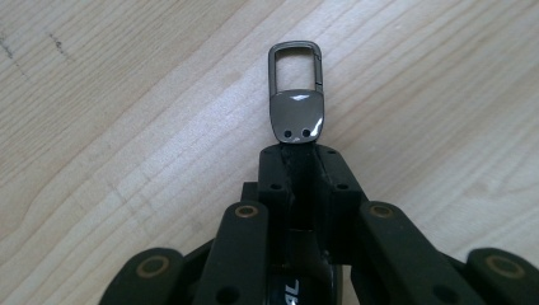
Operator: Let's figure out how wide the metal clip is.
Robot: 0.018 meters, roughly.
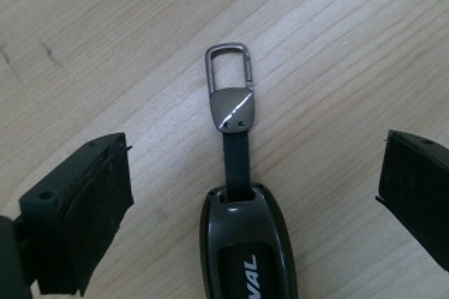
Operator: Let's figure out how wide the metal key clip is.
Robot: 0.020 meters, roughly.
